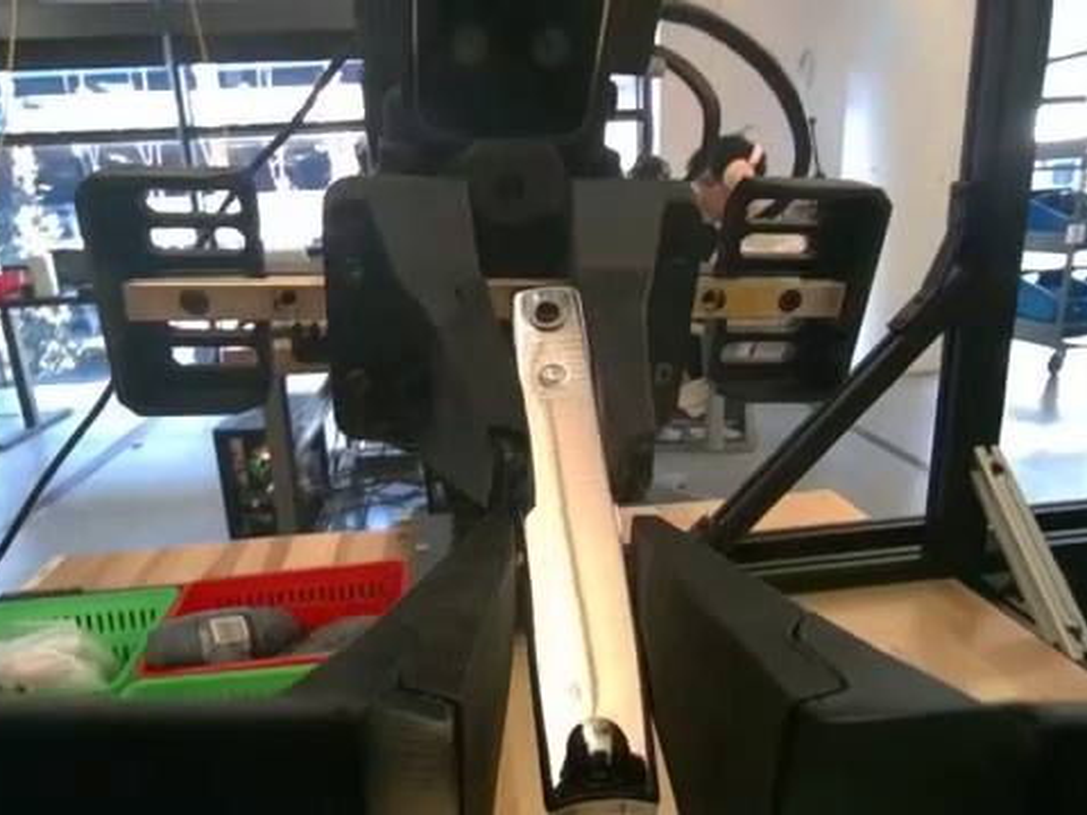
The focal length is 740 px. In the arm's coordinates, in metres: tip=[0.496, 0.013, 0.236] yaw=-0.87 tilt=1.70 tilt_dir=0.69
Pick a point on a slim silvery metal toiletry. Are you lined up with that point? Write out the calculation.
Slim silvery metal toiletry: pixel (571, 521)
Spot straight below the gripper: (581, 542)
Gap right in the picture ≈ -0.002 m
Gap up in the picture ≈ -0.009 m (measured in the arm's xy plane; from this camera angle, the point appears above the landing spot)
Picture right, in the arm's axes = (cos(yaw), sin(yaw)) = (cos(-0.87), sin(-0.87)) = (0.645, -0.764)
Picture up, in the arm's axes = (-sin(yaw), cos(yaw)) = (0.764, 0.645)
Move = gap right × picture right + gap up × picture up = -0.002 × (0.645, -0.764) + (-0.009) × (0.764, 0.645) = (-0.008, -0.004) m
New position = tip + move = (0.496, 0.013) + (-0.008, -0.004) = (0.488, 0.009) m
Distance to move = √((-0.008)² + (-0.004)²) = 0.009 m
Lined up (within 0.02 m)? 0.009 < 0.02, so yes
